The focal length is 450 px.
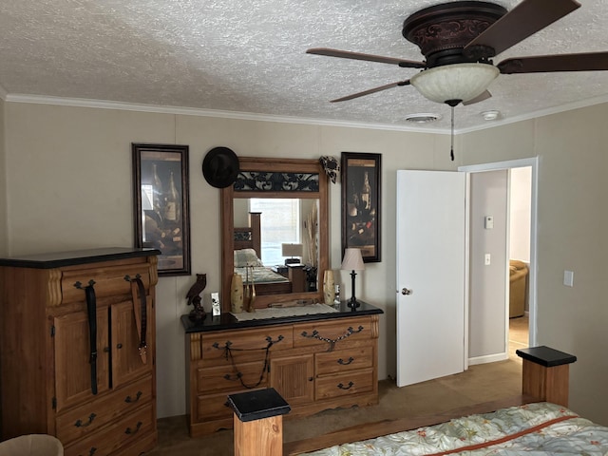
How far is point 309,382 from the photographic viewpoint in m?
3.56

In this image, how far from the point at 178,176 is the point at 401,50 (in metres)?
2.00

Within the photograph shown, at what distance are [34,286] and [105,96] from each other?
1.42 meters

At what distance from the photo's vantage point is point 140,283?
2.93 m

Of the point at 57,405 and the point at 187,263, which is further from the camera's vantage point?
the point at 187,263

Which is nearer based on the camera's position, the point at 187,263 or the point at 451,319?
the point at 187,263

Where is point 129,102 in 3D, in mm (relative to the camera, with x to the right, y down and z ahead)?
(-1274, -920, 3283)

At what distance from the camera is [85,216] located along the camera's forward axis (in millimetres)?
3281

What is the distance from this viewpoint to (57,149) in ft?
10.5

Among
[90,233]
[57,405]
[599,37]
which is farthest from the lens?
[90,233]

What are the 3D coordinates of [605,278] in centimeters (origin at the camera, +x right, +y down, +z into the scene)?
(210, 35, 312)

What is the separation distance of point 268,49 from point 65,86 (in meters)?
1.52

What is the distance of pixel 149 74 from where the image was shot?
2.61 meters

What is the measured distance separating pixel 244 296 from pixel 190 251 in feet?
1.94

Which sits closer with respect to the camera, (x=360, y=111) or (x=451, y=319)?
(x=360, y=111)

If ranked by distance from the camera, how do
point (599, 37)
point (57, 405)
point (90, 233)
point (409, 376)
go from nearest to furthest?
point (599, 37), point (57, 405), point (90, 233), point (409, 376)

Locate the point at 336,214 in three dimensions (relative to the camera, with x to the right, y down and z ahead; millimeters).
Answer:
(298, -125, 4082)

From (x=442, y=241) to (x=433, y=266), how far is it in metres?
0.25

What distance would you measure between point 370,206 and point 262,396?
2.76 m

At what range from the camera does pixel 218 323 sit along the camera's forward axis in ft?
10.9

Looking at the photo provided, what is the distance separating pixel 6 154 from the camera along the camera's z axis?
10.0 feet

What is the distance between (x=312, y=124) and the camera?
3.96m

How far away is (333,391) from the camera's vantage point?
364 centimetres
